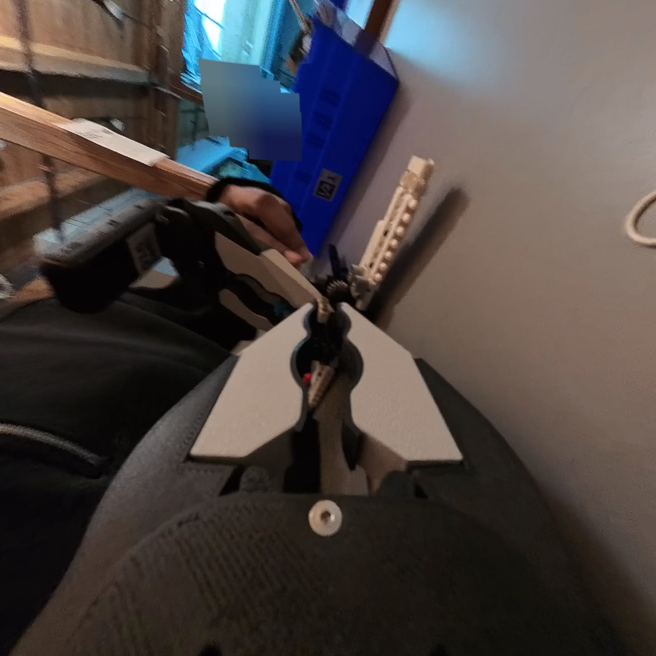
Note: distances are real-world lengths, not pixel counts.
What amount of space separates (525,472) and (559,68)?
0.15 m

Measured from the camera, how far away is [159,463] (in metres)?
0.06

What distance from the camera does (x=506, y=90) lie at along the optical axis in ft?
0.45

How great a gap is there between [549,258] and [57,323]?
0.43 m

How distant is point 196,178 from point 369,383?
6.354 ft

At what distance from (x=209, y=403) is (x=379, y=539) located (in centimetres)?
5.4

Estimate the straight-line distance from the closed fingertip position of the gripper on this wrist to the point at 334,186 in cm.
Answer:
29.6

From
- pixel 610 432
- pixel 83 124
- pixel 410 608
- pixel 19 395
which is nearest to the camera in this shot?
pixel 410 608

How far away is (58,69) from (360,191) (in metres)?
4.38

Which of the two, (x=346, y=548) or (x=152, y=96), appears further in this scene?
(x=152, y=96)

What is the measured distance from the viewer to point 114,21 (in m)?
3.66

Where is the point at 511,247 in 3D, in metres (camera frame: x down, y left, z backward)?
(-0.032, -0.073, -0.109)

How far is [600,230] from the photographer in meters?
0.08

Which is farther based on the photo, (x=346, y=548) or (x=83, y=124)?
(x=83, y=124)

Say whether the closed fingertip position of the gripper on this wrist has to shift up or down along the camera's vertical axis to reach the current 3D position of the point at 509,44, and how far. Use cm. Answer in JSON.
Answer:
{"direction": "up", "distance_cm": 13.3}

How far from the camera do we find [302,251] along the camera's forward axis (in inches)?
8.69

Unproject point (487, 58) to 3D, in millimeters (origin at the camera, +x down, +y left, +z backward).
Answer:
(-155, -92, -158)

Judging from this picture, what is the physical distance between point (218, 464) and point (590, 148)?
5.77 inches

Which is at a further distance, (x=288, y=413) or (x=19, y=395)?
(x=19, y=395)

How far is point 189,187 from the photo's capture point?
5.325ft

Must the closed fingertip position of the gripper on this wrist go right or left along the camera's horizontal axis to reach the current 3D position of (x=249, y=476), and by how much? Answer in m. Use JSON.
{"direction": "left", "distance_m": 0.017}

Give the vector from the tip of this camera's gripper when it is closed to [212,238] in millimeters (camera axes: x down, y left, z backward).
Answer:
(-52, 85, -51)

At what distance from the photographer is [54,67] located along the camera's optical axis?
2.71m

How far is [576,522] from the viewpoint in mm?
70

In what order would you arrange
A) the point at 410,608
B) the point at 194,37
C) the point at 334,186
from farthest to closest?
the point at 194,37 > the point at 334,186 > the point at 410,608

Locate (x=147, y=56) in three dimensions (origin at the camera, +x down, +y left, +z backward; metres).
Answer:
(-4.303, 2.863, -4.363)

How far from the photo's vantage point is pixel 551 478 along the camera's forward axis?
0.254ft
